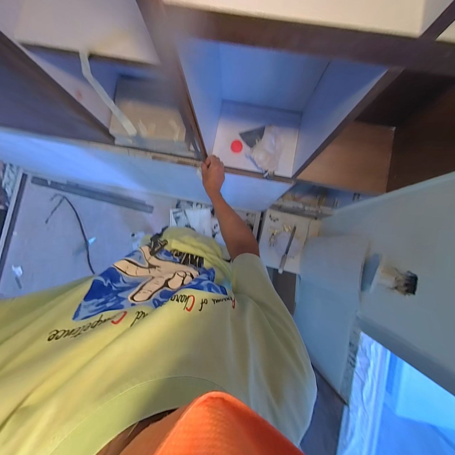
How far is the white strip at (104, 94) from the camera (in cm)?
46.6
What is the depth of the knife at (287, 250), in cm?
122.0
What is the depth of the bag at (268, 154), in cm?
67.7
